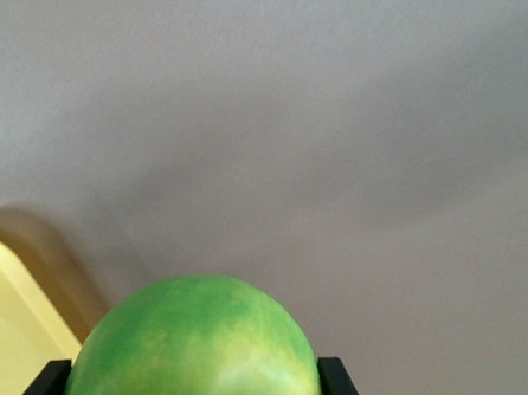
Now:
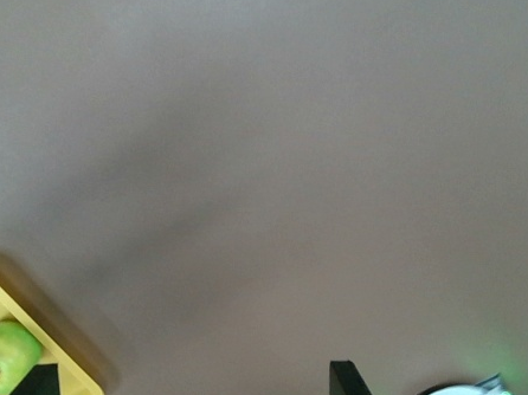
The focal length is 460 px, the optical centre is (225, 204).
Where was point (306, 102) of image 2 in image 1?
out of view
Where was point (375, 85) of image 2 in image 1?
out of view
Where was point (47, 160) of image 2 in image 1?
[145, 47]
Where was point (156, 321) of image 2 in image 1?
hidden
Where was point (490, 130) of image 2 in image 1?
out of view
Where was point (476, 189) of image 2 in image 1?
out of view
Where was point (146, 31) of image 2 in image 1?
out of view
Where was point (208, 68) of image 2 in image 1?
out of view
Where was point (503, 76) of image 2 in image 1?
out of view
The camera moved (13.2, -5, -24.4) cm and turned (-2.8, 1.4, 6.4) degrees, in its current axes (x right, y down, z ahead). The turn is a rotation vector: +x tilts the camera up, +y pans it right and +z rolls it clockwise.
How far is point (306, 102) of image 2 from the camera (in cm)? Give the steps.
Match in image 1: out of view, so can't triangulate
Estimated depth ≈ 49.2 cm
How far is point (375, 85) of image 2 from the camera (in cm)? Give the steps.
Match in image 1: out of view, so can't triangulate
Estimated depth ≈ 48.8 cm
